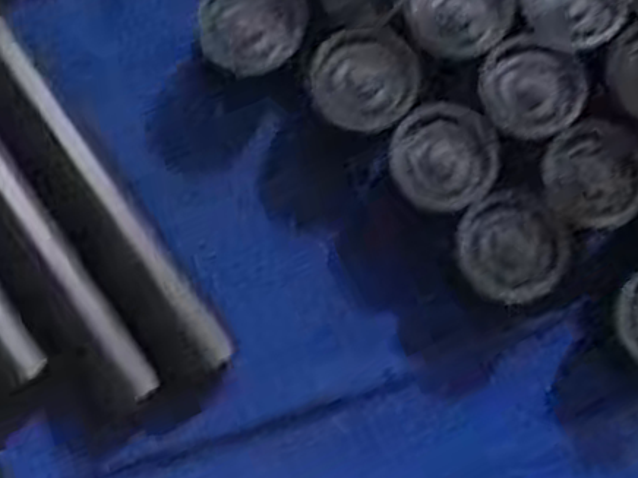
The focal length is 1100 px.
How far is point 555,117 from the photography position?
0.359 m

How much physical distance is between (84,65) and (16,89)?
0.078ft

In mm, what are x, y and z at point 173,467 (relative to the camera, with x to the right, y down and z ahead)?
(-48, 75, 361)

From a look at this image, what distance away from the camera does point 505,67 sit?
0.364 m

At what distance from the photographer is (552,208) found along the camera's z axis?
1.159 feet

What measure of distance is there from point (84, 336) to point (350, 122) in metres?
0.109

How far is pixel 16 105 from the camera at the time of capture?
0.352 m

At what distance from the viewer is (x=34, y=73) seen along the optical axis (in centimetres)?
35.5

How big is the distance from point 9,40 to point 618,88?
19.9 centimetres

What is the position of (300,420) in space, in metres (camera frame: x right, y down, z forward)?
(-0.006, 0.062, 0.375)

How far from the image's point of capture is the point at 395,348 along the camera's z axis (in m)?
0.369

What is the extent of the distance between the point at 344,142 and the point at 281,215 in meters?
0.032

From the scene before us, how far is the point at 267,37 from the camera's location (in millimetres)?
359

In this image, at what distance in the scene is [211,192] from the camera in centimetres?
35.8

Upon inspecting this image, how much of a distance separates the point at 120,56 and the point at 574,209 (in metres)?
0.154

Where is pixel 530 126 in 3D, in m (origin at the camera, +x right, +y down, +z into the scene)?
(0.068, -0.036, 0.359)

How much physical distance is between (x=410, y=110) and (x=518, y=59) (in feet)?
0.135

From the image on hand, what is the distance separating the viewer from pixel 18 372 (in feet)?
1.105
